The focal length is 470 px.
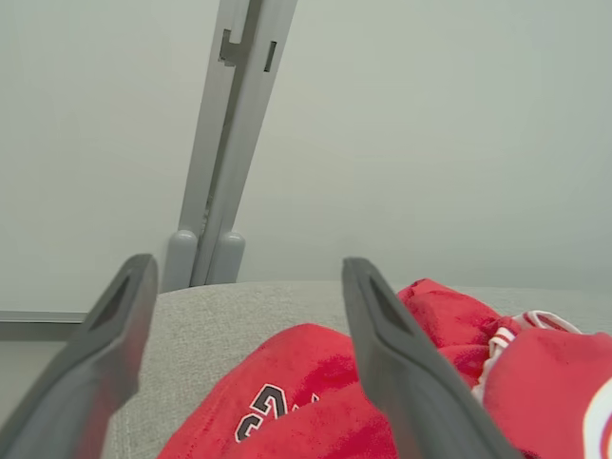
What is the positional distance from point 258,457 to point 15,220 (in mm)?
494

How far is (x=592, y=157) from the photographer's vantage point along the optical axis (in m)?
0.800

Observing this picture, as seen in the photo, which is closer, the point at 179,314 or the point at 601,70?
the point at 179,314

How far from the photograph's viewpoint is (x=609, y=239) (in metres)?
0.902

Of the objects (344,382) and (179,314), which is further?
(179,314)

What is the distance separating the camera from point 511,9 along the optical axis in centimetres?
64.4

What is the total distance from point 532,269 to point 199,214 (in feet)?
1.953

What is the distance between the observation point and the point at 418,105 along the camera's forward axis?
663mm

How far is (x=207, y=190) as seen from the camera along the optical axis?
61.4 cm

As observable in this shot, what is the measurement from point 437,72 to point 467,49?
0.044 metres

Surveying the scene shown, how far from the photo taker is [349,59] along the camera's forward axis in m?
0.604

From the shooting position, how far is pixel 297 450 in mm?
219

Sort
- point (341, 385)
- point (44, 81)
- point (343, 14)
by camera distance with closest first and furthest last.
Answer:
point (341, 385) → point (44, 81) → point (343, 14)

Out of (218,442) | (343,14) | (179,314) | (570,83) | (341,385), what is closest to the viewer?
(218,442)

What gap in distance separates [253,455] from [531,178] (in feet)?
2.282

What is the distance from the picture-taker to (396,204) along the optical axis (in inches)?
28.52

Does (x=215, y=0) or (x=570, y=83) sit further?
(x=570, y=83)

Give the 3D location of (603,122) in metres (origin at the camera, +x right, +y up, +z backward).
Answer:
(0.436, 0.157, -0.775)

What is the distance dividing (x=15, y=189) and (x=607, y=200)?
0.903 meters

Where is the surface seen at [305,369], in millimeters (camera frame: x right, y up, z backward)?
(0, -81, -271)

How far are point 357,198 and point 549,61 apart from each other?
0.306 m

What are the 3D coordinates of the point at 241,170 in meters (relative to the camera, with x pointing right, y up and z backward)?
(-0.084, 0.076, -0.616)

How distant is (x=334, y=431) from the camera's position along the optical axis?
8.92 inches
